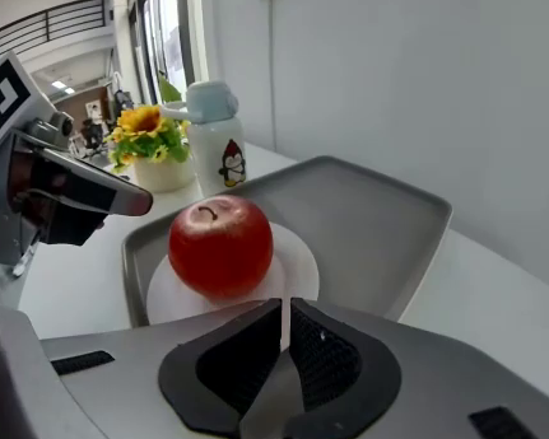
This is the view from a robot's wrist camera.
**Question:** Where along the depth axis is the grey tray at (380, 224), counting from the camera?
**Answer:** 9 inches.

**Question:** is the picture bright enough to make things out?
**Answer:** yes, it's lit well enough to see the main objects clearly, though it's a little soft.

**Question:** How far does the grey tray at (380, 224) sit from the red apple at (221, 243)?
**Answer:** 8 inches.

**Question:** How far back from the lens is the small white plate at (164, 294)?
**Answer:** 6 inches.

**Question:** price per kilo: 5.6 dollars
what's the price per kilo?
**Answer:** it's 5.6 dollars per kilo.

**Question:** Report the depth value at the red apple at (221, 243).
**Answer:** 4 inches.

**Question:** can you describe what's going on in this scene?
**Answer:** a red apple sits on a white plate in a grey tray on a white table, with a gripper in the foreground. behind it are a white bottle with a penguin-like cartoon on it and a pot of yellow flowers. part of another robot arm reaches in from the left.

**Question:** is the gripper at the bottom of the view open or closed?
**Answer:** closed or nearly closed

